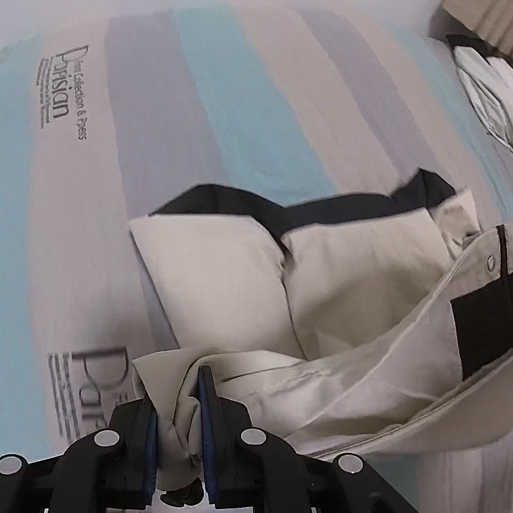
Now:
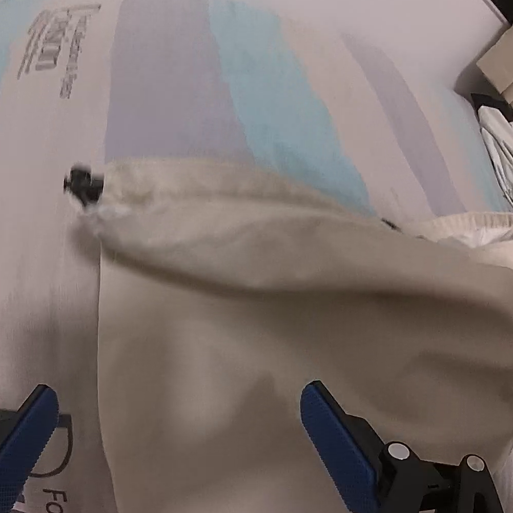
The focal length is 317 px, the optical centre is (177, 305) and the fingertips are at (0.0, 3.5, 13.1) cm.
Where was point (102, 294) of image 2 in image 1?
[154, 277]
